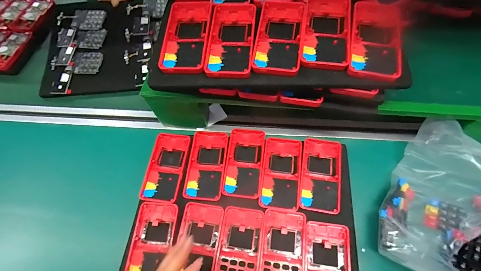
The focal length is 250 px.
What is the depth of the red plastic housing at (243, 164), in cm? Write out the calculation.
Edges: (248, 129), (240, 197)
Physical size ≈ 11.7 cm
Apparent size = √((248 - 240)² + (197 - 129)²) = 68 px
Distance from the camera = focal length × physical size / apparent size = 250 × 11.7 / 68 = 43.0 cm
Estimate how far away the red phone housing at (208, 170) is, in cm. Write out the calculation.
Edges: (210, 131), (200, 199)
Physical size ≈ 11.8 cm
Apparent size = √((210 - 200)² + (199 - 131)²) = 69 px
Distance from the camera = focal length × physical size / apparent size = 250 × 11.8 / 69 = 42.8 cm
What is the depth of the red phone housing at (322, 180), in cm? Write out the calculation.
Edges: (324, 140), (318, 212)
Physical size ≈ 11.8 cm
Apparent size = √((324 - 318)² + (212 - 140)²) = 72 px
Distance from the camera = focal length × physical size / apparent size = 250 × 11.8 / 72 = 41.0 cm
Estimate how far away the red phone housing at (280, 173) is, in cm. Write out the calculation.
Edges: (284, 139), (278, 208)
Physical size ≈ 11.5 cm
Apparent size = √((284 - 278)² + (208 - 139)²) = 69 px
Distance from the camera = focal length × physical size / apparent size = 250 × 11.5 / 69 = 41.7 cm
